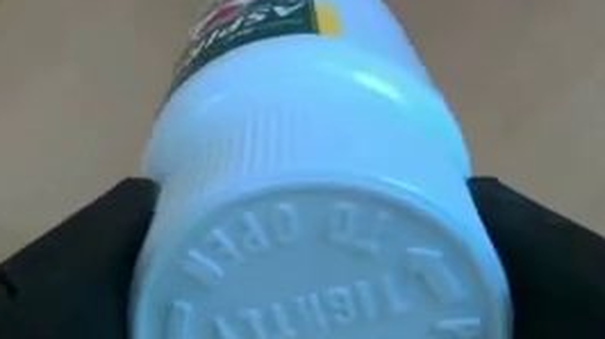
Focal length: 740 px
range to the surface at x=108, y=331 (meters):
0.080
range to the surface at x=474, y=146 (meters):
0.150
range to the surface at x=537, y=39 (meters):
0.141
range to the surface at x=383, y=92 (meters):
0.095
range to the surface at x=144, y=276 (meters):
0.080
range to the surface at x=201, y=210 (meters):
0.077
